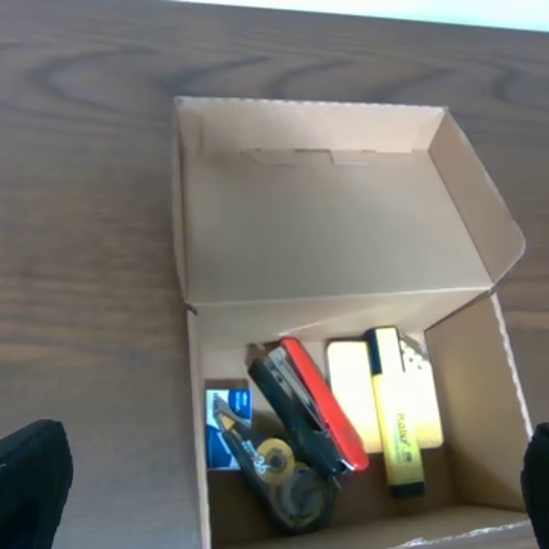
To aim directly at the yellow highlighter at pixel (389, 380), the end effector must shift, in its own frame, down.
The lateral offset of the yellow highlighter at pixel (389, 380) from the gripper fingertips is 0.068 m right.
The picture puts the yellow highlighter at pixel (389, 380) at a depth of 0.350 m.
